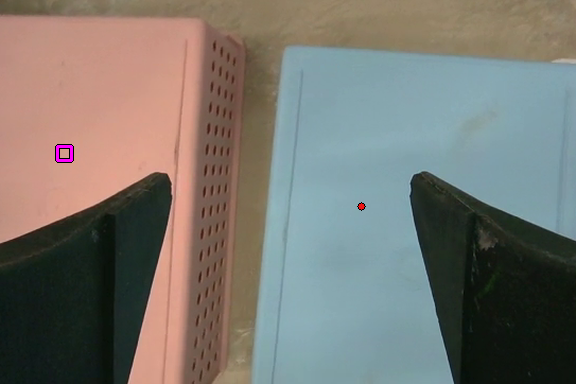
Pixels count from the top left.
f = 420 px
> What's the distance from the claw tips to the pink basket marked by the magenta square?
8.0 inches.
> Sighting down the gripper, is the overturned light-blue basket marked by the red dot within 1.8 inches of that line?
Nope.
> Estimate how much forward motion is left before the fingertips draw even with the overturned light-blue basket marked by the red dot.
1.9 inches.
